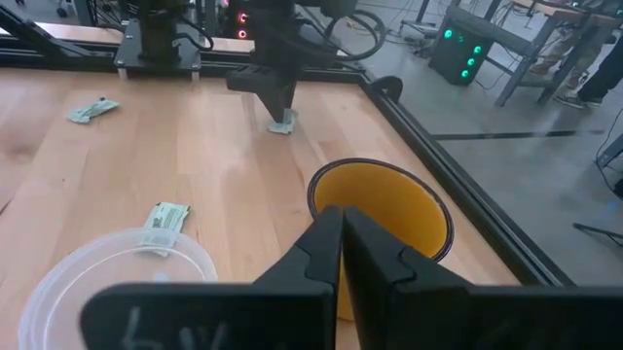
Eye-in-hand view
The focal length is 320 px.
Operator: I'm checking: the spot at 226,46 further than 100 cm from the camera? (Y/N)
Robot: N
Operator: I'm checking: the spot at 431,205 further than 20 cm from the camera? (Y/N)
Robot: Y
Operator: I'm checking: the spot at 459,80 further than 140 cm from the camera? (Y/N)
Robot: Y
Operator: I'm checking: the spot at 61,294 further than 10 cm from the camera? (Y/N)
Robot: Y
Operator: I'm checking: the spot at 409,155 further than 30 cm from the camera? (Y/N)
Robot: Y
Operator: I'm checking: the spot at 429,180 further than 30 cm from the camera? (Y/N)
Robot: Y
